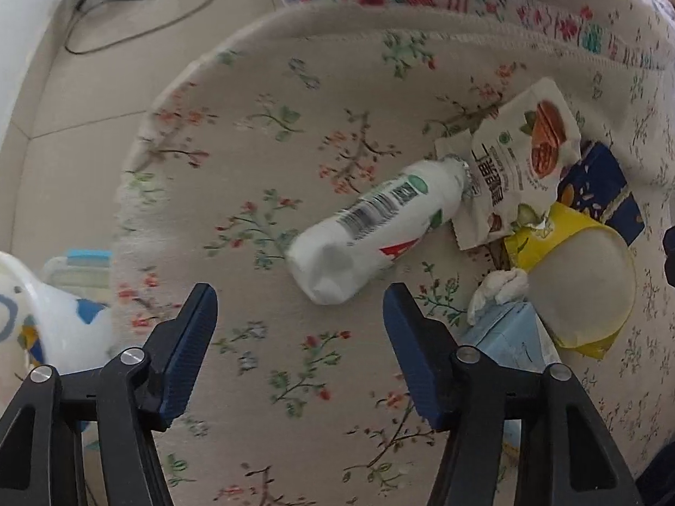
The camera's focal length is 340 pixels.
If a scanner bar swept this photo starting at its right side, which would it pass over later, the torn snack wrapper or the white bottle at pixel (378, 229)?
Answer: the white bottle
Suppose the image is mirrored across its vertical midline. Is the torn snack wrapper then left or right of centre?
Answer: left
